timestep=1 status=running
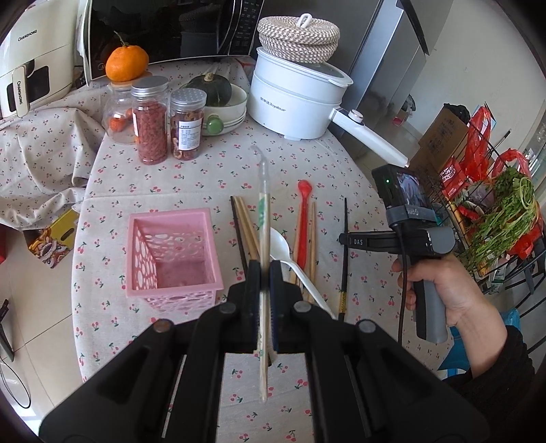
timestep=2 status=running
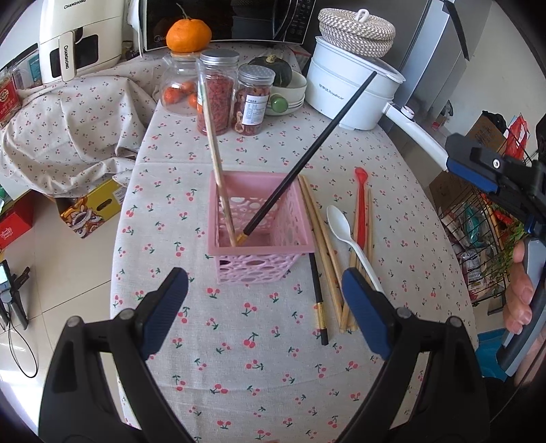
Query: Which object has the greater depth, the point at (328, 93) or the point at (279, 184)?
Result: The point at (328, 93)
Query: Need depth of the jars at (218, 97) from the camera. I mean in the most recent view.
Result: ~28.1 centimetres
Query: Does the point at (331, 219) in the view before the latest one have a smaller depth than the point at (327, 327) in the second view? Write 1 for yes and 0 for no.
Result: 0
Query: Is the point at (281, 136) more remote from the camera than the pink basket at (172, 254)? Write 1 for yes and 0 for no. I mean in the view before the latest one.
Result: 1
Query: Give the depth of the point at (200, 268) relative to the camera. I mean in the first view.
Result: ~24.7 centimetres
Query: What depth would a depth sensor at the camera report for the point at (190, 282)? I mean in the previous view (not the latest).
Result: ~23.4 centimetres
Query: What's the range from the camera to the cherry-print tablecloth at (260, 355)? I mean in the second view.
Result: ~18.2 centimetres
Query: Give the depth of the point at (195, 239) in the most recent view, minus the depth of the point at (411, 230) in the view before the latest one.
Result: 7.2 centimetres
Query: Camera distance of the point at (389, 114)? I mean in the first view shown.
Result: ~90.3 centimetres
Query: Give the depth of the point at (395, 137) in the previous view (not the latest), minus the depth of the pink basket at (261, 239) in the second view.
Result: 144.7 centimetres
